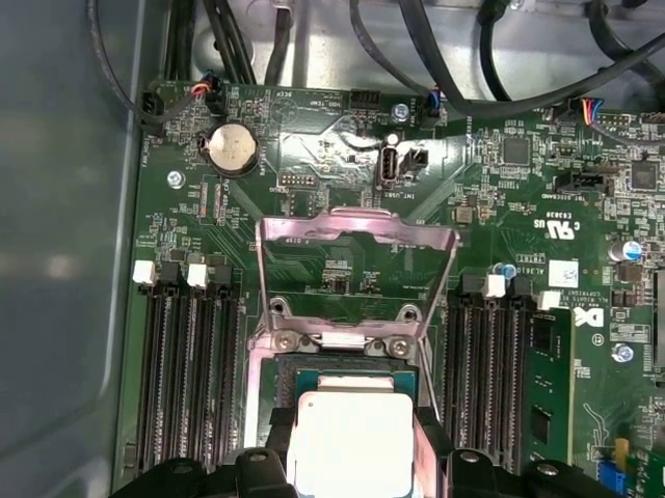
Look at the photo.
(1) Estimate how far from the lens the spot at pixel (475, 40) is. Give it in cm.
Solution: About 19.6 cm.
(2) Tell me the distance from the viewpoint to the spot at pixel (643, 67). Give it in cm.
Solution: I'd say 17.7 cm.
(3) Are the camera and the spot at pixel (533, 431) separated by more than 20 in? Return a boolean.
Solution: False
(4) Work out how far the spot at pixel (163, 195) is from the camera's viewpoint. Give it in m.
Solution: Roughly 0.174 m.
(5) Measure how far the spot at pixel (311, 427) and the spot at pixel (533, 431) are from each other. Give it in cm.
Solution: roughly 8.7 cm
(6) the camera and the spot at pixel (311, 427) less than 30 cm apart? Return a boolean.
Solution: True
